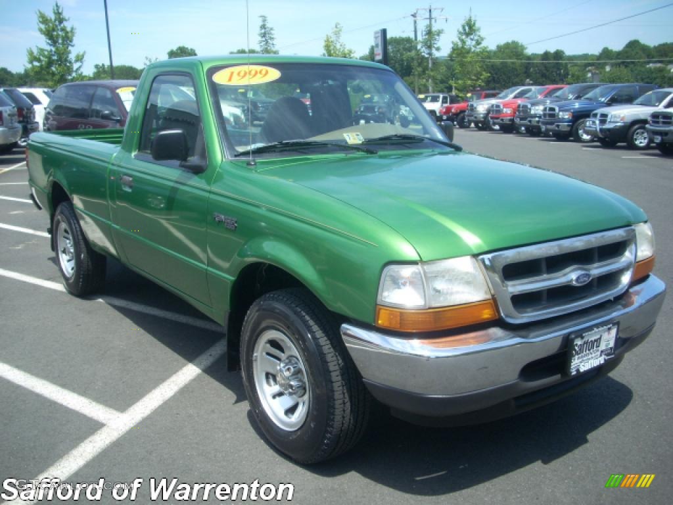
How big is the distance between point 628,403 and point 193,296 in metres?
2.60

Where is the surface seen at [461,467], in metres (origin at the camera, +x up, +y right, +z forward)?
(-1.03, 0.60, 3.06)

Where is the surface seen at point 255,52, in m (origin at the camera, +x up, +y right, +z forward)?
(1.44, -0.58, 4.57)

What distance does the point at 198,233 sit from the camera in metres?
3.57

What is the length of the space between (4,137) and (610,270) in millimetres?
16332

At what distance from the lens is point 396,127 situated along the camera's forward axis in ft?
13.9

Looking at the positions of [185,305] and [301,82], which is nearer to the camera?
[301,82]

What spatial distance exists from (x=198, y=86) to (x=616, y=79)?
72.0 metres

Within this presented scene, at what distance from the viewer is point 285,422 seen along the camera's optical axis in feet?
10.3

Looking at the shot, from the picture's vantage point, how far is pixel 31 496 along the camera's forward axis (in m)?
2.94

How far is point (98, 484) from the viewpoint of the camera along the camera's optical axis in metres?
2.99

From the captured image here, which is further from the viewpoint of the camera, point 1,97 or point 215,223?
point 1,97

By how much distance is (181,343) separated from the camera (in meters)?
4.74

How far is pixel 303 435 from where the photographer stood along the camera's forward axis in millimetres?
2963

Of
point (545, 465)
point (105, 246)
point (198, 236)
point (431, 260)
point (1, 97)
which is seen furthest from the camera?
point (1, 97)

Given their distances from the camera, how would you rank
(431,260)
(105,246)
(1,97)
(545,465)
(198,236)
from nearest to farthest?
(431,260)
(545,465)
(198,236)
(105,246)
(1,97)

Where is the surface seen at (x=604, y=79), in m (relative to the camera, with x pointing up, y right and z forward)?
(18.44, 28.63, 68.00)

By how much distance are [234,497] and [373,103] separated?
2618 millimetres

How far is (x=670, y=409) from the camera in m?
3.51

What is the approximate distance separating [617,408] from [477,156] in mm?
1687

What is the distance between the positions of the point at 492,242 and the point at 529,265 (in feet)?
0.77

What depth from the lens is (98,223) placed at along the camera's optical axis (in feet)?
16.2

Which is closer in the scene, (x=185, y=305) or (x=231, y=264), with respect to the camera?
(x=231, y=264)
